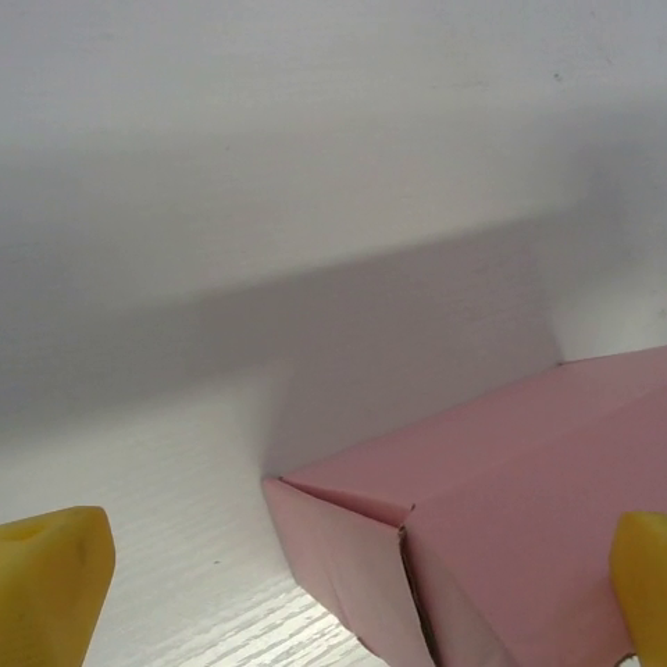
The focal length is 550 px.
| fingertips to the box seen at (564,500) along approach axis | 0.6 inches |
| the box seen at (564,500) side-to-side offset | 1.6 inches right |
